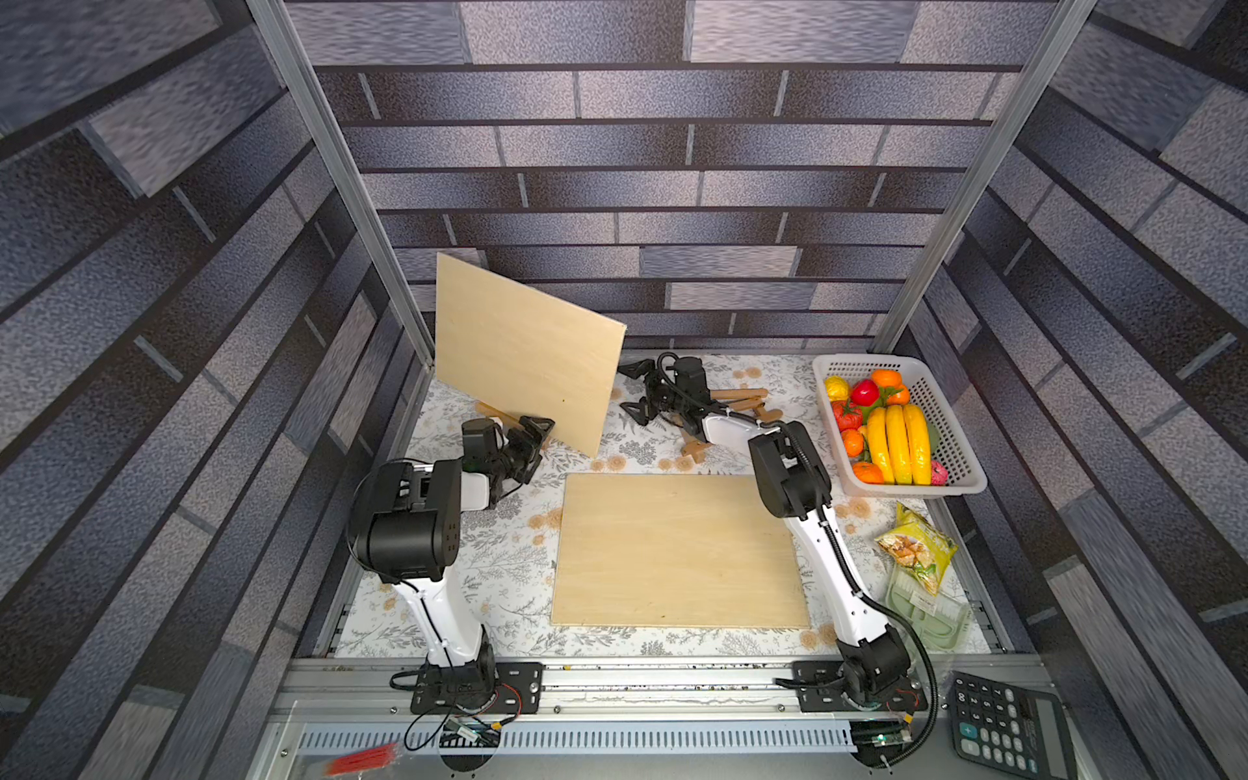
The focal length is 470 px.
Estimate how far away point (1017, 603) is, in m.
0.830
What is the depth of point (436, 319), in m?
1.043
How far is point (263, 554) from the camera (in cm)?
71.5
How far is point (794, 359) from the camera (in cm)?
123.0
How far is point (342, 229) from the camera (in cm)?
91.6
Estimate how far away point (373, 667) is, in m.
0.788
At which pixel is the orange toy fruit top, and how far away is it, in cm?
(886, 378), 105.0 cm
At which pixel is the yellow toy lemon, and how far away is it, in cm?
(838, 390), 106.5 cm
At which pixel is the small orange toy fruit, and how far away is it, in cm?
(853, 440), 99.5 cm
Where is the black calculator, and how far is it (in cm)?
(1000, 704), 72.3 cm
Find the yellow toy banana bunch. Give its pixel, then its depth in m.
(898, 436), 0.954 m
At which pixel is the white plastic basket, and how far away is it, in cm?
(892, 433), 96.3 cm
